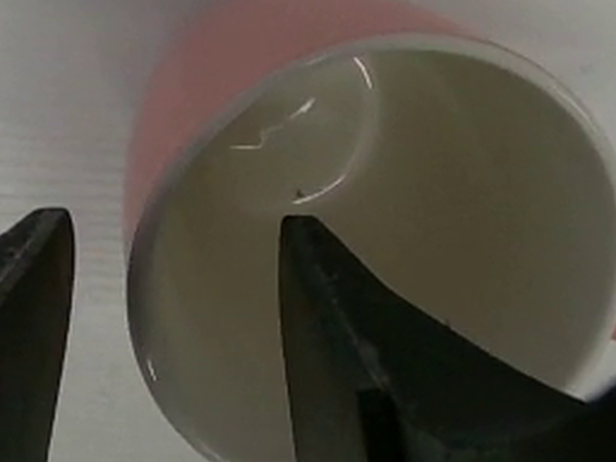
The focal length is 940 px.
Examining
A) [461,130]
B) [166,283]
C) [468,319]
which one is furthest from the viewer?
[461,130]

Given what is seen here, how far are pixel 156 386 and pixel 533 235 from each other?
0.257ft

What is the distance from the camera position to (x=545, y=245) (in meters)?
0.179

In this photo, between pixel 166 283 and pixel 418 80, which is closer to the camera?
pixel 166 283

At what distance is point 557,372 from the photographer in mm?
168

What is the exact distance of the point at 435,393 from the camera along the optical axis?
0.262 feet

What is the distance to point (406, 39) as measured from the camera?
13.6 cm

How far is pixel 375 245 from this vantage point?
0.751ft

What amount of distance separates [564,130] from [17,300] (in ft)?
0.298

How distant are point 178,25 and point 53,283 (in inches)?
4.31

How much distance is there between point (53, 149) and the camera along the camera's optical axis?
0.762 feet

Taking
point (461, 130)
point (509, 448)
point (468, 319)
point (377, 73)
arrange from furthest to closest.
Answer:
point (377, 73) → point (461, 130) → point (468, 319) → point (509, 448)

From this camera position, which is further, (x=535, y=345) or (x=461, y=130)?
(x=461, y=130)

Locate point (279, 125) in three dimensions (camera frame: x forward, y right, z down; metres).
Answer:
(0.239, -0.008, -0.027)

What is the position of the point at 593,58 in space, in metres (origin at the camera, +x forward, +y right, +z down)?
(0.254, 0.075, -0.046)

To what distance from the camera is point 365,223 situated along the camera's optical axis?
0.775 ft

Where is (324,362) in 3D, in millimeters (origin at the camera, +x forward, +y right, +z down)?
(100, 2, 13)

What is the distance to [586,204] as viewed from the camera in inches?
6.46

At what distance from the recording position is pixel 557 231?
17.6 centimetres

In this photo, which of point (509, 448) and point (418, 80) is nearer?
point (509, 448)

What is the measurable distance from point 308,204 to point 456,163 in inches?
1.86

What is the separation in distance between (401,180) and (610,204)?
8.0 cm
